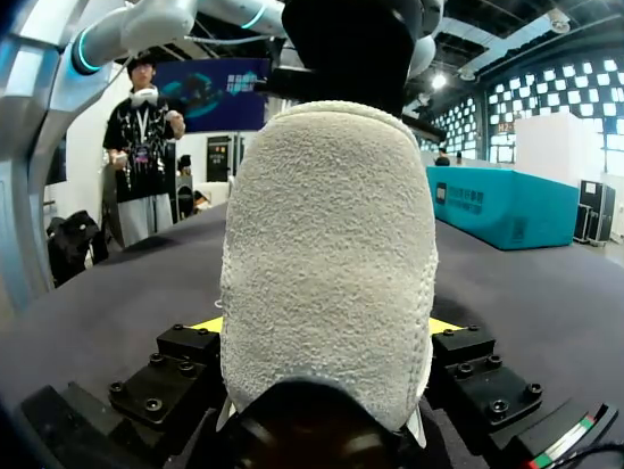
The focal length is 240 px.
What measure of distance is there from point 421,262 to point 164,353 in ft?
0.307

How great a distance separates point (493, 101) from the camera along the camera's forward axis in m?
4.267

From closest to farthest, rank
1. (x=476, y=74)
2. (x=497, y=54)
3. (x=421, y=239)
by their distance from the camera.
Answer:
(x=421, y=239)
(x=497, y=54)
(x=476, y=74)

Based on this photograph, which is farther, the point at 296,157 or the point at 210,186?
the point at 210,186

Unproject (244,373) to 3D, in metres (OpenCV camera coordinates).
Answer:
(-0.019, 0.038, 0.056)

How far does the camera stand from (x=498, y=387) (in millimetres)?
42

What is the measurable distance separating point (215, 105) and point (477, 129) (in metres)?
6.620

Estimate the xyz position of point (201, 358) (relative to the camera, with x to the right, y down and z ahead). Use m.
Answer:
(-0.040, 0.044, 0.071)

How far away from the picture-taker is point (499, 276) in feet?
0.757

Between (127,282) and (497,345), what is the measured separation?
0.356 meters

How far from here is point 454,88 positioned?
16.749ft

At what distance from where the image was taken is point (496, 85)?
400.4cm

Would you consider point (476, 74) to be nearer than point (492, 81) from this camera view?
No

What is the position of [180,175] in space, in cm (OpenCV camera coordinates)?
(-200.8, -86.1, 315.4)

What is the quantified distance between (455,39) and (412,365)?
22.148 feet

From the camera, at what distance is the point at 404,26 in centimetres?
6.6

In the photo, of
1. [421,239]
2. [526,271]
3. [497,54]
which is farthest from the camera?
[497,54]

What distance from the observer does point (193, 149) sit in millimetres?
4009

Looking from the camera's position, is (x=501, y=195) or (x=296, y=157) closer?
(x=296, y=157)

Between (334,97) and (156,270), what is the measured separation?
27.1cm

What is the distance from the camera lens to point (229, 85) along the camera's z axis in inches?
59.61

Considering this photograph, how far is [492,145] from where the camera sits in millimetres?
4617

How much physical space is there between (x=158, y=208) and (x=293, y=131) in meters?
1.528
